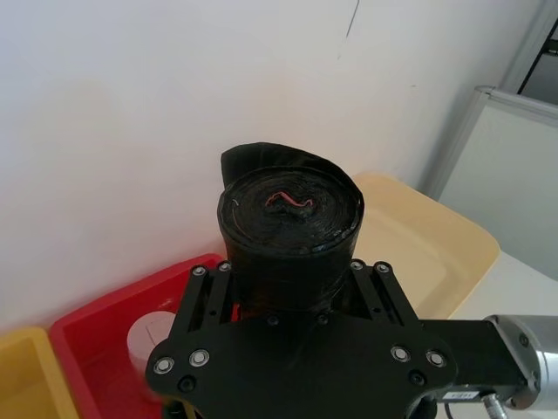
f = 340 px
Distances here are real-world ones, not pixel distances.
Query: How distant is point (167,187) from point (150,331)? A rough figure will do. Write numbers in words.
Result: Thirteen centimetres
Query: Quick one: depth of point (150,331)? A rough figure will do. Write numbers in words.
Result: Thirty-one centimetres
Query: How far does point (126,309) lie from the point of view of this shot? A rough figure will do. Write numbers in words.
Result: Thirty-five centimetres
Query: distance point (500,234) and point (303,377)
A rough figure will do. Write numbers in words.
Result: One hundred two centimetres
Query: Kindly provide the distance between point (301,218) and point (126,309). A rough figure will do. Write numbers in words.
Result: Thirty centimetres
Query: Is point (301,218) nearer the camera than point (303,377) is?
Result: No
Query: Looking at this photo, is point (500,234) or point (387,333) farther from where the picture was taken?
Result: Point (500,234)
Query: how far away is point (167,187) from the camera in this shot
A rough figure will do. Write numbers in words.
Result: Thirty-four centimetres
